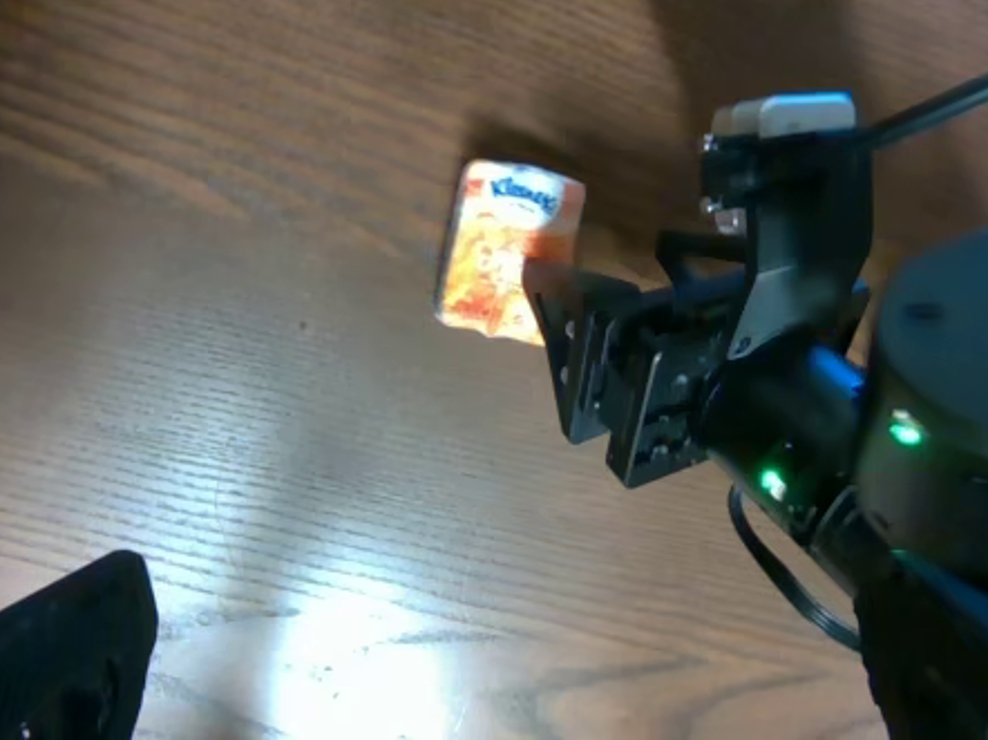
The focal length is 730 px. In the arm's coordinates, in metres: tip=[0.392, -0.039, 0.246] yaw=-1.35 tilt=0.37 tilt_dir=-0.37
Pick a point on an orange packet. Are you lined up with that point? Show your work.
Orange packet: pixel (517, 204)
Spot straight below the gripper: (384, 329)
Offset right in the picture ≈ 0.055 m
Offset up in the picture ≈ 0.058 m
Picture right, in the arm's axes = (cos(yaw), sin(yaw)) = (cos(-1.35), sin(-1.35)) = (0.219, -0.976)
Picture up, in the arm's axes = (-sin(yaw), cos(yaw)) = (0.976, 0.219)
Move = offset right · picture right + offset up · picture up = 0.055 · (0.219, -0.976) + 0.058 · (0.976, 0.219) = (0.069, -0.041) m
New position = tip + move = (0.392, -0.039) + (0.069, -0.041) = (0.461, -0.080) m
Length of the move = √(0.069² + (-0.041)²) = 0.080 m
Lined up (within 0.02 m)? 0.080 ≥ 0.02, so no
